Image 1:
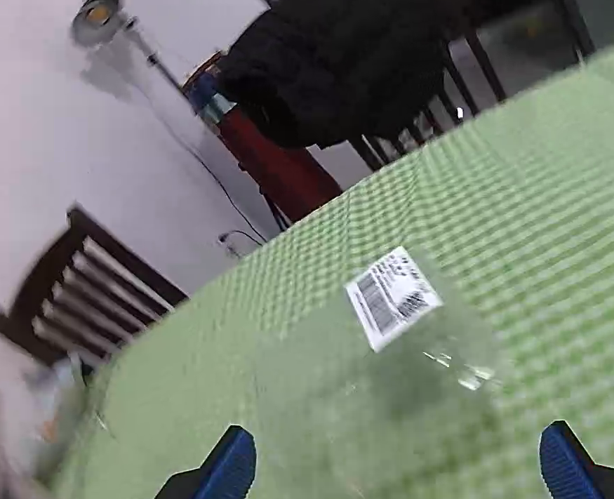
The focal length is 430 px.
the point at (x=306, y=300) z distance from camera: 15.4 in
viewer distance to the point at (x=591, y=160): 10.8 in
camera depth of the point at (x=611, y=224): 8.8 in
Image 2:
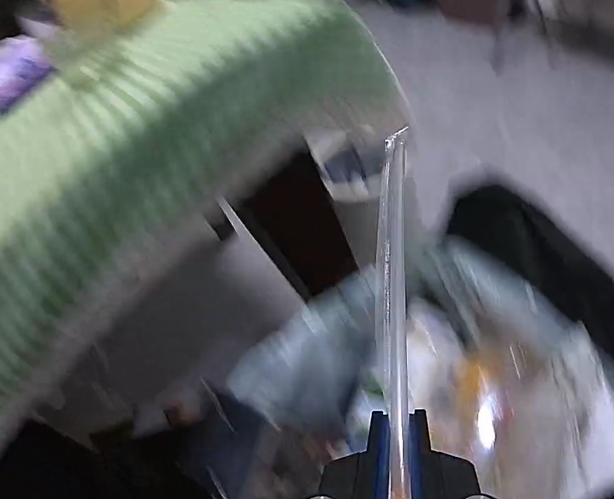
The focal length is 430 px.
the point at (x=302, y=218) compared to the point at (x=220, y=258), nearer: the point at (x=302, y=218)
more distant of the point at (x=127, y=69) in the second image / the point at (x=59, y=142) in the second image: the point at (x=127, y=69) in the second image
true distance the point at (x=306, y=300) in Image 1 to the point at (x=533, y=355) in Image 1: 8.8 in
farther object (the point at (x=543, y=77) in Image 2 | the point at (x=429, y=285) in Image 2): the point at (x=543, y=77) in Image 2
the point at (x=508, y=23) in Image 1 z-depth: 106.9 in
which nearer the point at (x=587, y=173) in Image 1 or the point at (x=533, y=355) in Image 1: the point at (x=533, y=355) in Image 1
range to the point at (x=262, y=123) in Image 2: 11.9 in
